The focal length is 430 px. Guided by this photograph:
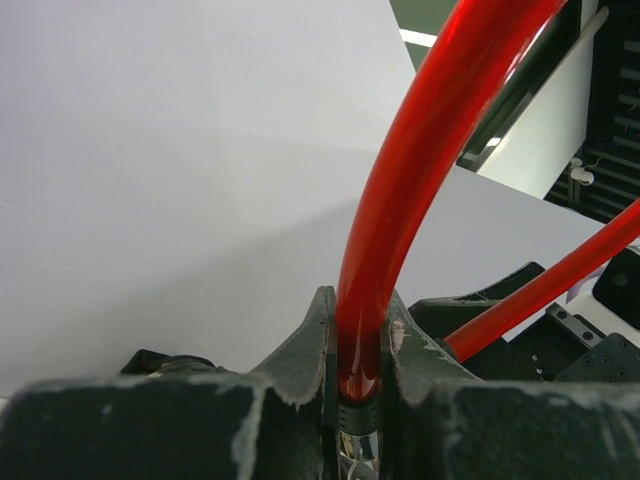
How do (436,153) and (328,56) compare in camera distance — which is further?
(328,56)

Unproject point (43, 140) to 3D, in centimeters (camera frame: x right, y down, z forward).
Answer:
(-35.1, -12.7, 59.1)

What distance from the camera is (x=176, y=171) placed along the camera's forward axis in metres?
0.726

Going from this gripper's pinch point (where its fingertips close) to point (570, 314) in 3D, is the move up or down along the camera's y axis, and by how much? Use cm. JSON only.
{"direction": "down", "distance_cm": 2.9}

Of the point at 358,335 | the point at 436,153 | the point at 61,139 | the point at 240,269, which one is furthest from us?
the point at 240,269

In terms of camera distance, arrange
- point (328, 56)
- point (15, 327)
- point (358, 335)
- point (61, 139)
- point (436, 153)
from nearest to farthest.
point (436, 153) < point (358, 335) < point (61, 139) < point (15, 327) < point (328, 56)

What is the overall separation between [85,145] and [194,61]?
195 millimetres

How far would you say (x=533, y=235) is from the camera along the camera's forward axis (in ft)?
3.287

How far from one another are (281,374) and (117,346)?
811 millimetres

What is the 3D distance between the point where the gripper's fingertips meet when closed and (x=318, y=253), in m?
0.897

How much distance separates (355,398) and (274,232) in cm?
80.9

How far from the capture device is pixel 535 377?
24.2 cm

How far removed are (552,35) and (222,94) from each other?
1.592 metres

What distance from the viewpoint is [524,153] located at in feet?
5.843

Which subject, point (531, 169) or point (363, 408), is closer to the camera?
point (363, 408)

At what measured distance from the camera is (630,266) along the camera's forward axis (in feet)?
0.836

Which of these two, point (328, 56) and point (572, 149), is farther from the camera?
point (572, 149)

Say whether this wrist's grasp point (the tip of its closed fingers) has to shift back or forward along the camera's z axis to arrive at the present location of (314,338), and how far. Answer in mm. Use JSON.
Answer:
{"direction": "back", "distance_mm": 50}

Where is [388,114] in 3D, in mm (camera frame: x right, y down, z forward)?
(161, -292, 994)

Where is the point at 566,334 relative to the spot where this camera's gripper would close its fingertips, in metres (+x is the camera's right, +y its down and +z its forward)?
(0.142, 0.041, 0.109)

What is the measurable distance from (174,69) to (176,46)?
0.104 feet

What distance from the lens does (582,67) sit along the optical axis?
70.79 inches

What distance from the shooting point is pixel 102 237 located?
2.281ft

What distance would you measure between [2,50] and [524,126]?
165.2 centimetres

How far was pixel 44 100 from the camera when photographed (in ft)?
1.882

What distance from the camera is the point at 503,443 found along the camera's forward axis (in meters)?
0.030

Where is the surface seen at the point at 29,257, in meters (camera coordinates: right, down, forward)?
(-0.399, 0.024, 0.642)
